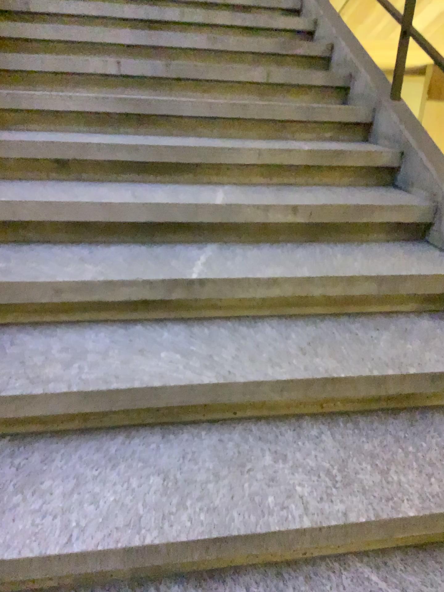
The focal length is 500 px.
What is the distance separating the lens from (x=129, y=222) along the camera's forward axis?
1.81m

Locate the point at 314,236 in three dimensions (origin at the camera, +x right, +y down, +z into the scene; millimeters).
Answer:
(348, -200, 1844)

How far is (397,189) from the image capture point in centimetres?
208

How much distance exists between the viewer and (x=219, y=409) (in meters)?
1.33

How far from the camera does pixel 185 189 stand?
6.10 ft

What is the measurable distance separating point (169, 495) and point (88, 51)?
2.29m

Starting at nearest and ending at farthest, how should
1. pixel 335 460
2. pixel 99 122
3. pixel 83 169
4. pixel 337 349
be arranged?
pixel 335 460, pixel 337 349, pixel 83 169, pixel 99 122

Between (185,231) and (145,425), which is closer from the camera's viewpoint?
(145,425)

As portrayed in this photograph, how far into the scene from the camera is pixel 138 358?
1.31 meters

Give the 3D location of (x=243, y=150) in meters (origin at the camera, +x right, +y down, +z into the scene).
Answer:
(0.09, -0.56, 2.00)

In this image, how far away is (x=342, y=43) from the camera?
2.69m

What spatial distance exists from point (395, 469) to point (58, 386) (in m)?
0.83

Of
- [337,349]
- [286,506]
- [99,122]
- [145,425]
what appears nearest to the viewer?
[286,506]

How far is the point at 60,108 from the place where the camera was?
2137mm

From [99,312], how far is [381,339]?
851 millimetres

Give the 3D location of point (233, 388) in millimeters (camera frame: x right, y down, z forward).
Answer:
(32, 252, 1261)

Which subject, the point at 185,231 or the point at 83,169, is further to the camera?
the point at 83,169

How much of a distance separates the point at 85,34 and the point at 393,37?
2420mm

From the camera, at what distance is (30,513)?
3.34 feet

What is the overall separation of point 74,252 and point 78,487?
0.76 m

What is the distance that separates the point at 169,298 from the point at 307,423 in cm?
55

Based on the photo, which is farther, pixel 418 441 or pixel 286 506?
pixel 418 441

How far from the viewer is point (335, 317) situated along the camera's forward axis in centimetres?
161
